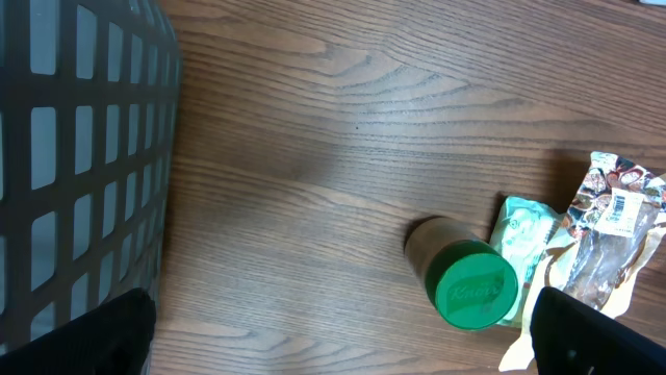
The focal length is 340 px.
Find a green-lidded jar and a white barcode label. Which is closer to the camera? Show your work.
Green-lidded jar: at (465, 274), depth: about 24.9 cm
White barcode label: at (616, 223), depth: about 29.2 cm
Compare the depths: 24.9 < 29.2
Closer: green-lidded jar
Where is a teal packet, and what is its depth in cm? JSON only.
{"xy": [528, 220], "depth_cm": 30.6}
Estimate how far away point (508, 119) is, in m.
0.309
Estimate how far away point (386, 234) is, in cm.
32.8
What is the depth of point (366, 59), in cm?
28.8
